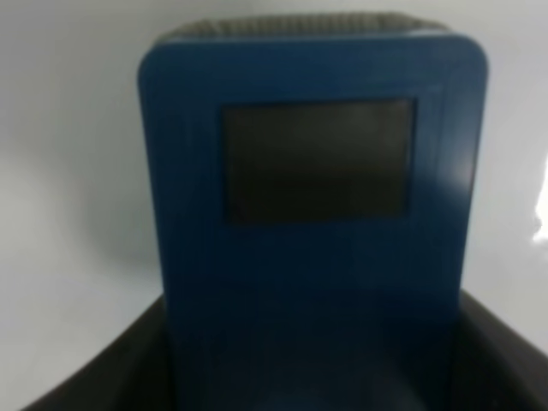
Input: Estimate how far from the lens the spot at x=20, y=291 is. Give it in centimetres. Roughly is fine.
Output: 19 centimetres
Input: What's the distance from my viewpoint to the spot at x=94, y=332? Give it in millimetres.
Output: 199 millimetres
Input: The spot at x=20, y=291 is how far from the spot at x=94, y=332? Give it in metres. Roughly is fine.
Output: 0.03 metres
